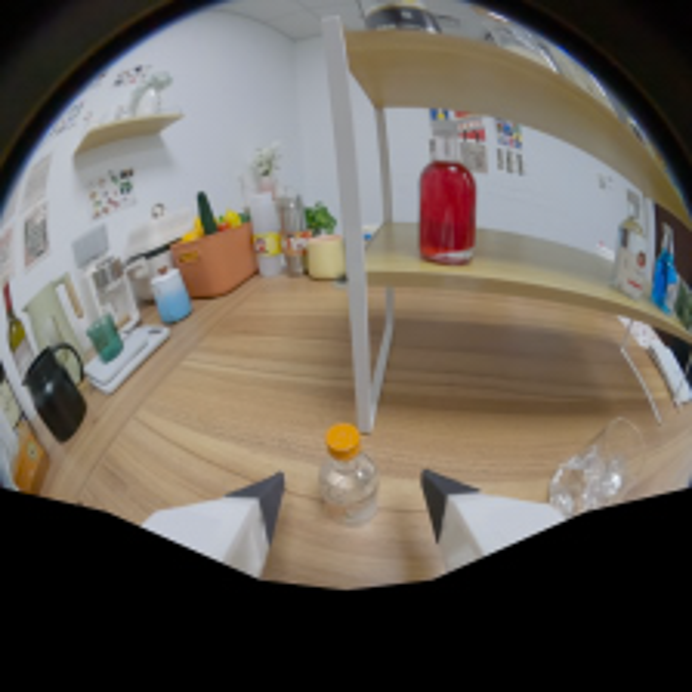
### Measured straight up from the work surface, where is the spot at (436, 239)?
Its height is 17.6 cm.

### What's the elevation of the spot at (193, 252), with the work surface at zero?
It's 12.5 cm up.

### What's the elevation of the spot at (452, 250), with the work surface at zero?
Its height is 17.0 cm.

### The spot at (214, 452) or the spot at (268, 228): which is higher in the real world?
The spot at (268, 228) is higher.

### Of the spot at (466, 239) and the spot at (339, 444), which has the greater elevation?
It's the spot at (466, 239).

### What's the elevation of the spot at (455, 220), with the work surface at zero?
It's 19.0 cm up.

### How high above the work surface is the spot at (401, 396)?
Its height is 0.0 cm.

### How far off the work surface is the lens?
It's 21.1 cm up.

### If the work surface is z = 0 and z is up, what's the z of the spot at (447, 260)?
It's 16.3 cm up.

